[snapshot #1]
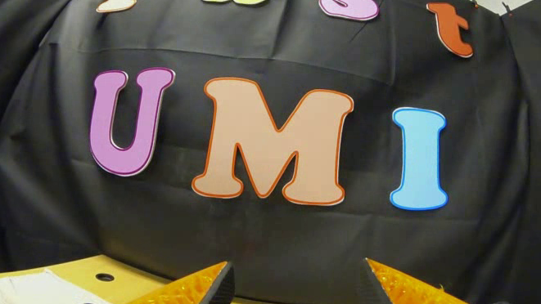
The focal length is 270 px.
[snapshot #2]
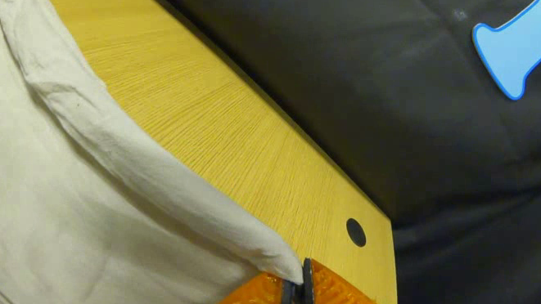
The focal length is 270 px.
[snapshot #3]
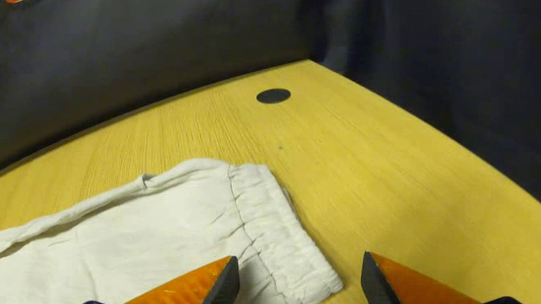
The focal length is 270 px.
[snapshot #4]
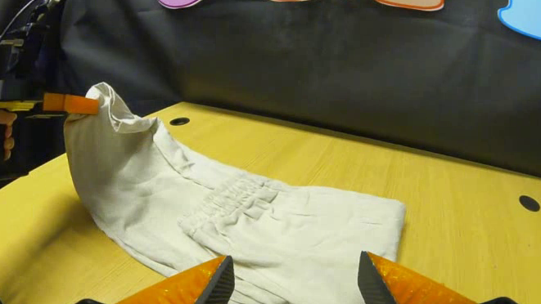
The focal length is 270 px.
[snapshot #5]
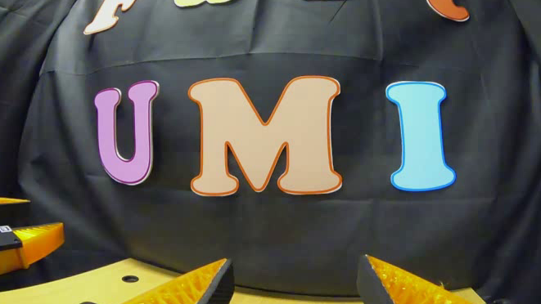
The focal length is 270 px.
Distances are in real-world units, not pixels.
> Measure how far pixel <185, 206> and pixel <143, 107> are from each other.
32.6 cm
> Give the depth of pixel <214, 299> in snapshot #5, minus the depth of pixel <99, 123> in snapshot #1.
-50.9 cm
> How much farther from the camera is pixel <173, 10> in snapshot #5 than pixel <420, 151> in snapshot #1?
9.2 cm
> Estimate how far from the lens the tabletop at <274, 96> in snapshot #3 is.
41.7 cm
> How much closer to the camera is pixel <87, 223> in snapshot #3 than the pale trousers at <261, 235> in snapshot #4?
7.9 cm
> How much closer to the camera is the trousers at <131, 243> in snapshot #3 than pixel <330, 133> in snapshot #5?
36.7 cm
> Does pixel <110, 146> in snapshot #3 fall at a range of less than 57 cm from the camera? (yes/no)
yes
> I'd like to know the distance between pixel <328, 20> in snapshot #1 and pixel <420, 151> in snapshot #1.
49.5 cm
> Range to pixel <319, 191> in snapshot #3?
23.5 cm
